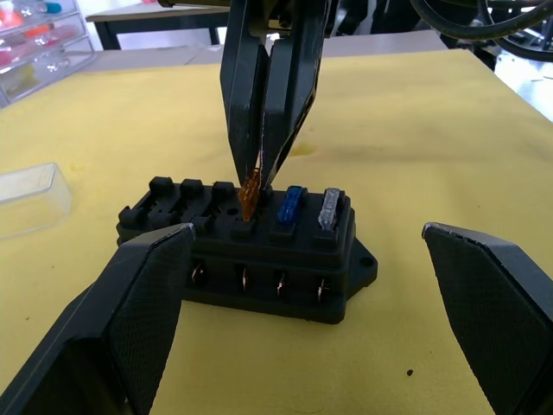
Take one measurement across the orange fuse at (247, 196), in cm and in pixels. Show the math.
Actual span ~ 1.9 cm
Opposite edges: (245, 221), (251, 171)
Span in the image = sqrt((251 - 245)**2 + (221 - 171)**2) = 50 px
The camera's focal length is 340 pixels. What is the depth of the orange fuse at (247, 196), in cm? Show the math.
Distance from the camera = focal length * actual span / span in the image = 340 * 1.9 / 50 = 12.9 cm
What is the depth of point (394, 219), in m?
0.165
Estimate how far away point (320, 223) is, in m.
0.120
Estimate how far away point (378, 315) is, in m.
0.126
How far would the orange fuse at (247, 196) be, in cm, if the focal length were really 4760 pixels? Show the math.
Distance from the camera = focal length * actual span / span in the image = 4760 * 1.9 / 50 = 180.9 cm
